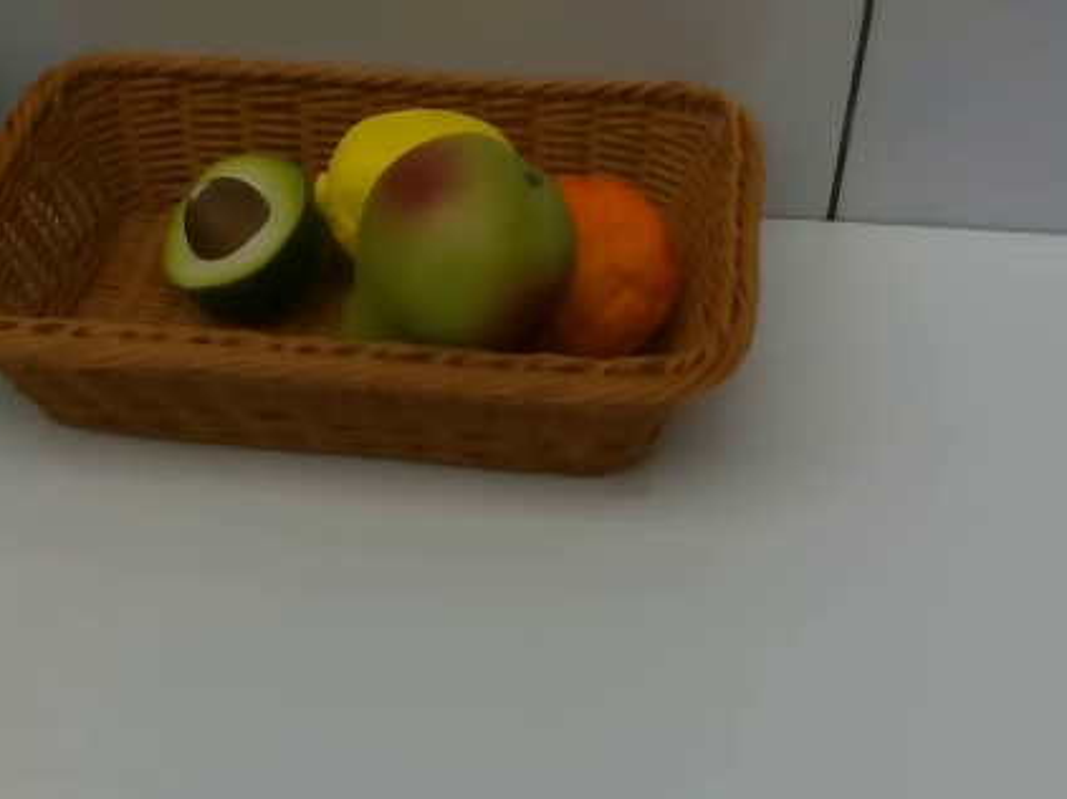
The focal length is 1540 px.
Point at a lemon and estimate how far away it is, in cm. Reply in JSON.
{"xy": [383, 137], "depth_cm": 60.4}
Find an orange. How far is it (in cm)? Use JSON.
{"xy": [620, 302], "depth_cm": 56.5}
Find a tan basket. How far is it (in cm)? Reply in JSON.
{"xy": [34, 276], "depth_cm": 61.6}
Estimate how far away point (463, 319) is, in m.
0.55
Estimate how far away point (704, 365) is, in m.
0.51
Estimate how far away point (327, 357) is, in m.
0.53
